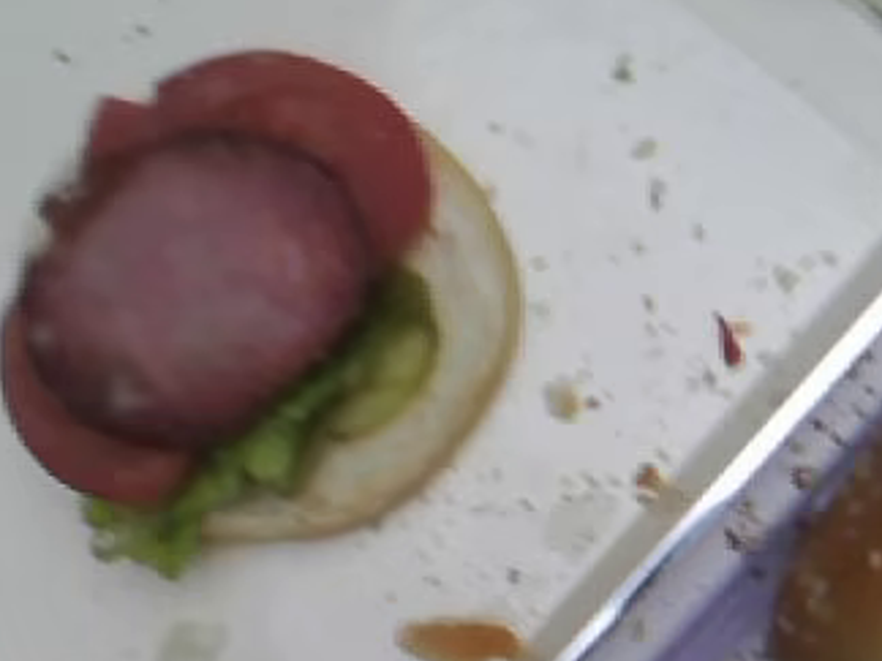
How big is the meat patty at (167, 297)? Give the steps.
Physical size ≈ 5.8 cm
Edges: (59, 392), (319, 165)
Size in the image = √((319 − 59)² + (392 − 165)²) = 345 px
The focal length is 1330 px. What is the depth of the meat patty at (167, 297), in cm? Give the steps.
Depth = focal length × physical size / size in the image = 1330 × 5.8 / 345 = 22.4 cm
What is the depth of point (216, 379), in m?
0.221
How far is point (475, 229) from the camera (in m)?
0.245
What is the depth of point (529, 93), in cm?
25.8
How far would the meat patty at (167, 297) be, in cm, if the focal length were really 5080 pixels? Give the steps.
Depth = focal length × physical size / size in the image = 5080 × 5.8 / 345 = 85.4 cm
